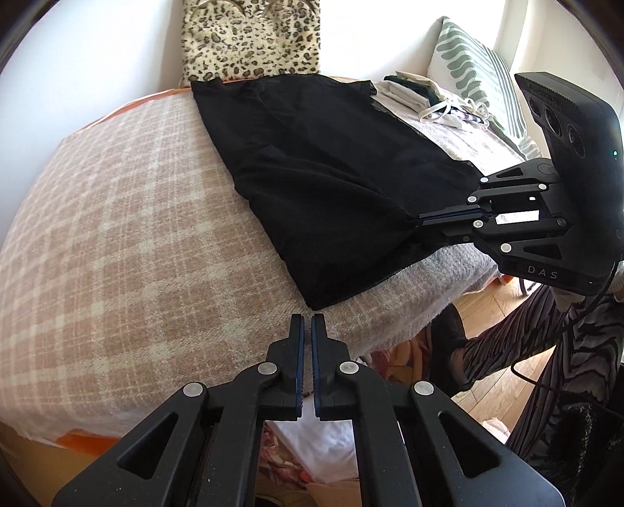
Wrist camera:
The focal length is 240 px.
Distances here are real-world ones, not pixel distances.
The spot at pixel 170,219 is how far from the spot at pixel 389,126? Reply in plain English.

Just about 32 cm.

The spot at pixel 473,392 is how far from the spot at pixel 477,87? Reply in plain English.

Just about 103 cm.

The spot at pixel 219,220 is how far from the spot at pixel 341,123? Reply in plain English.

Just about 22 cm.

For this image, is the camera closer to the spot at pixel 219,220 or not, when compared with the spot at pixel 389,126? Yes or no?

Yes

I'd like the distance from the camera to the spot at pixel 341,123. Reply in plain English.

Around 29 cm.

